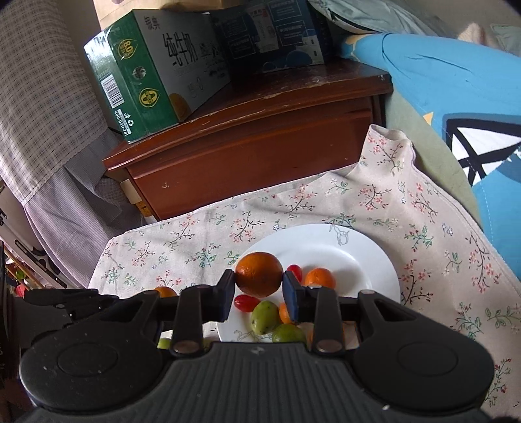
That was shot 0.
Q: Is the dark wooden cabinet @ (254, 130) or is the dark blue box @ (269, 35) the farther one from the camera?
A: The dark blue box
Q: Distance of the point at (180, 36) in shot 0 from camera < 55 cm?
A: Yes
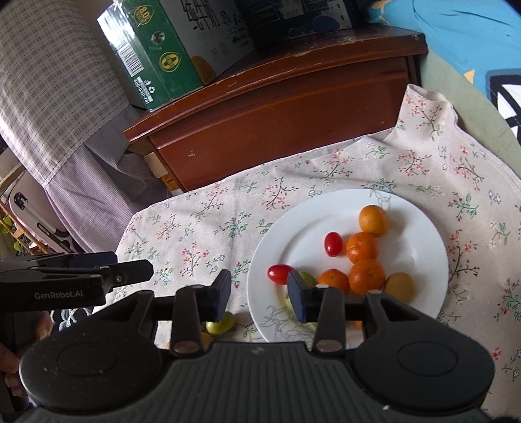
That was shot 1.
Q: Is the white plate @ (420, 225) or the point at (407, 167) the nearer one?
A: The white plate @ (420, 225)
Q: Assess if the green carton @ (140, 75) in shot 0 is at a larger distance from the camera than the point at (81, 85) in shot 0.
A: No
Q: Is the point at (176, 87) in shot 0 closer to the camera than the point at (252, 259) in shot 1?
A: No
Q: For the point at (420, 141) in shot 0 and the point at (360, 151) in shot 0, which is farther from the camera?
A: The point at (360, 151) in shot 0
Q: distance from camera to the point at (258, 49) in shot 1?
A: 46.3 cm
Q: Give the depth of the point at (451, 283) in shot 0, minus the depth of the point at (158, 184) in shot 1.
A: -44.7 cm
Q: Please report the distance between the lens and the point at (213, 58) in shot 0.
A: 44.8 cm
